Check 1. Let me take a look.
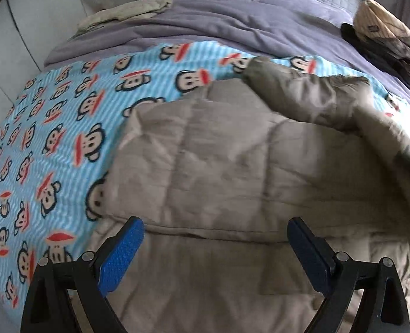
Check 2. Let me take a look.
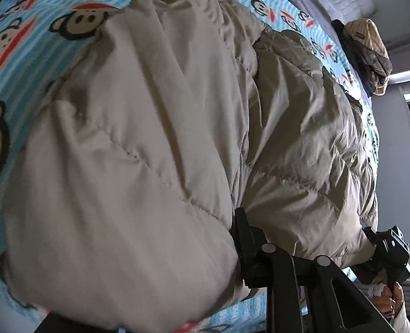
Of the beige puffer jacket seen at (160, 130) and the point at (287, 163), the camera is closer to the beige puffer jacket seen at (160, 130).
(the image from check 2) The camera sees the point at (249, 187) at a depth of 13.4 centimeters.
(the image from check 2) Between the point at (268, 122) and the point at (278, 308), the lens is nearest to the point at (278, 308).
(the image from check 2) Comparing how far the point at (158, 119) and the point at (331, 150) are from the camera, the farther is the point at (331, 150).
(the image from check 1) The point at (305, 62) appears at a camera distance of 31.2 centimeters.
